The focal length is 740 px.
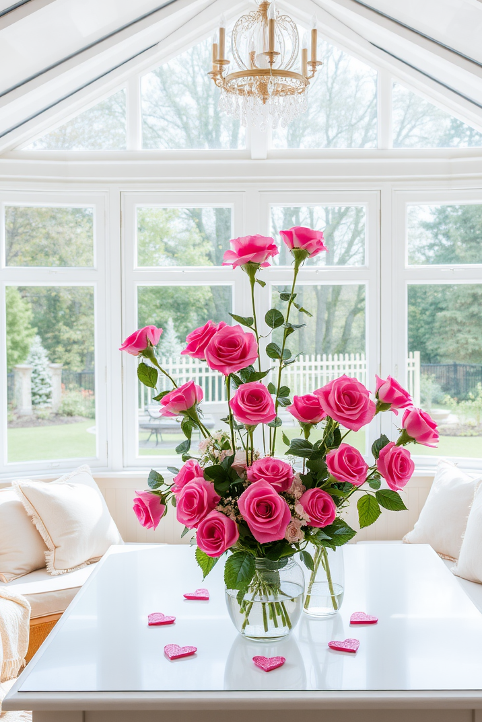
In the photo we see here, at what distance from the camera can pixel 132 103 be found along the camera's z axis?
4290mm

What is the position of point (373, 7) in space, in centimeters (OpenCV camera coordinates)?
(63, -168, 359)

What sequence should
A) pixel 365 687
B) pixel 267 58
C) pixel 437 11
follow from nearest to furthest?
pixel 365 687, pixel 267 58, pixel 437 11

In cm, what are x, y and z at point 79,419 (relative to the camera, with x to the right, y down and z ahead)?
(-94, 35, 435)

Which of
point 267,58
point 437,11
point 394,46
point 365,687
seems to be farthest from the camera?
point 394,46

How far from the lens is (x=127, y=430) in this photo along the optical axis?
4.38 metres

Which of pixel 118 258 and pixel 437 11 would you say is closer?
pixel 437 11

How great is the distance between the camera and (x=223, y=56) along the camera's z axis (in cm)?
237

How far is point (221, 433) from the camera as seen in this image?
1736 millimetres

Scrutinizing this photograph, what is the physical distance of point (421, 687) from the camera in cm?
153

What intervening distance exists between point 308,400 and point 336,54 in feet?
10.6

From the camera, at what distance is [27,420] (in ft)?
14.1

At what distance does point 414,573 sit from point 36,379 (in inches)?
105

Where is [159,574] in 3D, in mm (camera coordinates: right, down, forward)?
(-264, 695, 2391)

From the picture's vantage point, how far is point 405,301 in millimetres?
4320

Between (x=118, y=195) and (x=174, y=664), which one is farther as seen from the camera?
(x=118, y=195)

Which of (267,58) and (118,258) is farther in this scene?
(118,258)

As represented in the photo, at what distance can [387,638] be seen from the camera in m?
1.81

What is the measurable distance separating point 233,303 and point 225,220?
484 millimetres

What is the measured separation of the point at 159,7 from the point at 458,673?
3218mm

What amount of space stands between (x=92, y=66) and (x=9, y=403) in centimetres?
188

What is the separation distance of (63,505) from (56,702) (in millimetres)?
2206

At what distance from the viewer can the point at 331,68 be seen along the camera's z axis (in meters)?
4.26
